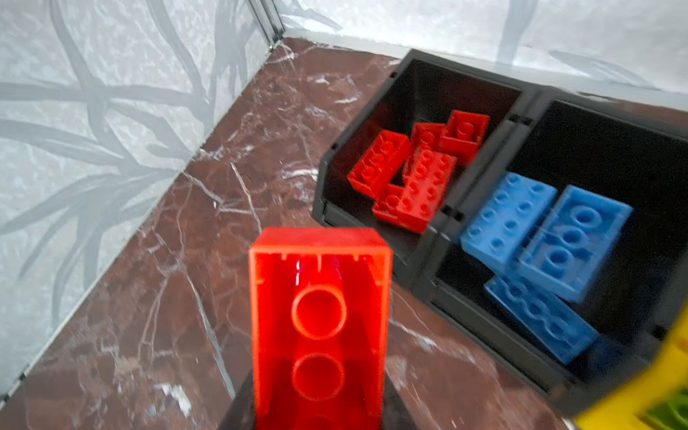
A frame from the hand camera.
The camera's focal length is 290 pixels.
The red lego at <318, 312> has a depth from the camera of 3.1 inches.
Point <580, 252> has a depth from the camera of 8.0 inches.
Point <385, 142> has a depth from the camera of 12.2 inches.
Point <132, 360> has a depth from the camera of 12.7 inches.
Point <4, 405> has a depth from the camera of 13.4 inches.
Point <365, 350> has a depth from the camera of 3.1 inches.
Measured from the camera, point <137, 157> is 17.2 inches away.
